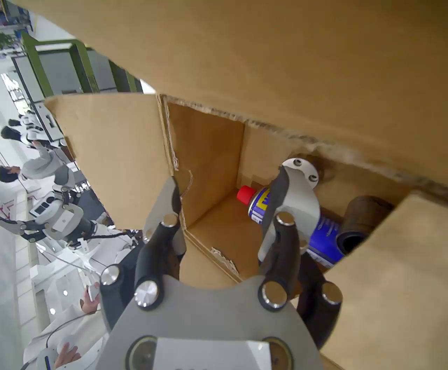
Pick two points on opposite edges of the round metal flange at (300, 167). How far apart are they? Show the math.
Physical size ≈ 4.9 cm
Edges: (289, 158), (318, 181)
Size in the image = √((318 - 289)² + (181 - 158)²) = 37 px
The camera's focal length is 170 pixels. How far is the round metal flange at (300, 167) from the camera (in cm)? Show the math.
Depth = focal length × physical size / size in the image = 170 × 4.9 / 37 = 22.5 cm
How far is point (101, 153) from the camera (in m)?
0.20
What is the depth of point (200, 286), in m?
0.24
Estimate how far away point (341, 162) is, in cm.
20.7
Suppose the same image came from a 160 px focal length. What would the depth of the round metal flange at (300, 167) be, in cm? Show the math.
Depth = focal length × physical size / size in the image = 160 × 4.9 / 37 = 21.2 cm
